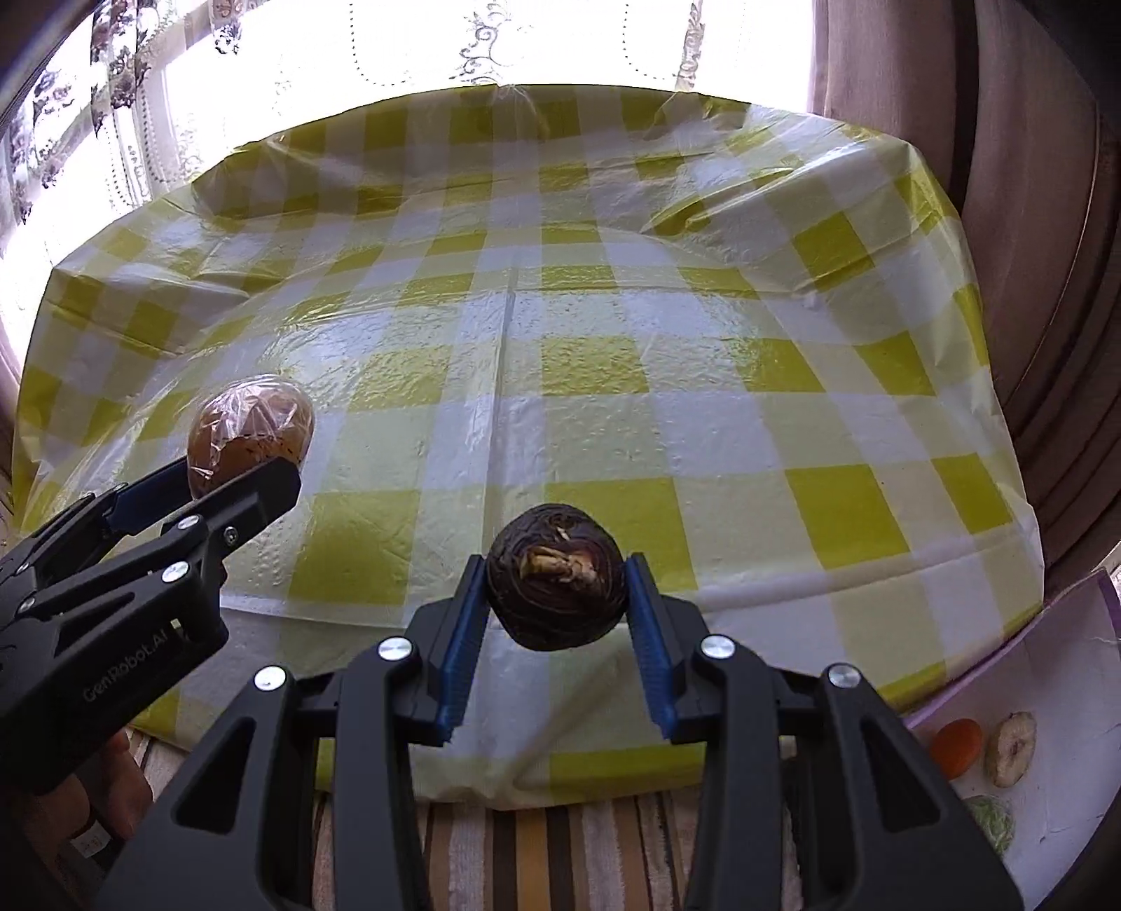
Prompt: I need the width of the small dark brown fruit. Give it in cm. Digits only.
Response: 3.6

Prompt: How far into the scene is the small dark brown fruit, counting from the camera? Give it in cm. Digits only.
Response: 10.3

